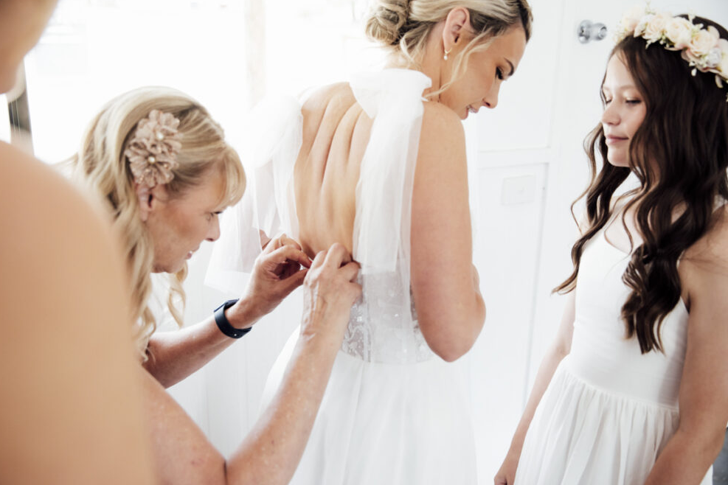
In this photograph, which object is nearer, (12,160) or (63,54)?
(12,160)

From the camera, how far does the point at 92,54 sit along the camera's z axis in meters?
1.30

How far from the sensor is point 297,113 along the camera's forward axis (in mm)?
1068

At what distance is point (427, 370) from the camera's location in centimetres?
111

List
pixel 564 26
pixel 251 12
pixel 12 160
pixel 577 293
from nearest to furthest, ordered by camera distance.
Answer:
pixel 12 160
pixel 577 293
pixel 251 12
pixel 564 26

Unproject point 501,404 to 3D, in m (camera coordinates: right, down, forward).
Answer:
(0.59, 0.69, 2.27)

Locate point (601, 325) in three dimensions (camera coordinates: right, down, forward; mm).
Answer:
(525, 184, 1180)

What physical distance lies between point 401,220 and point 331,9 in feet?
3.11

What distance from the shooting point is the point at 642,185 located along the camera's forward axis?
1174 mm

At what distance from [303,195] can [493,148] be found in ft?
3.46

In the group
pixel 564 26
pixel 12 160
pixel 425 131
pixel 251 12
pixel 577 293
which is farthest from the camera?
pixel 564 26

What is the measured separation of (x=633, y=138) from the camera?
3.69 feet

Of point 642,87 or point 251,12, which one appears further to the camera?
point 251,12

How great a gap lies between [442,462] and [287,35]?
1.21m

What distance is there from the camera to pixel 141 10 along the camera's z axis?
4.46ft

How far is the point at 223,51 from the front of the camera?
152cm

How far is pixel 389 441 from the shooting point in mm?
1059

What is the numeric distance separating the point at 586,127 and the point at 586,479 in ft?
4.70

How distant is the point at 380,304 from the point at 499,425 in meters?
1.55

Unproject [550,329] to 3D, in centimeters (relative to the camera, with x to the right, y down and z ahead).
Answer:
(81, 37, 231)

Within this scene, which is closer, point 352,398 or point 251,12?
point 352,398

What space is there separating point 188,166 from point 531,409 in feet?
3.51

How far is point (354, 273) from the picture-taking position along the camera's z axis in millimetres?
969
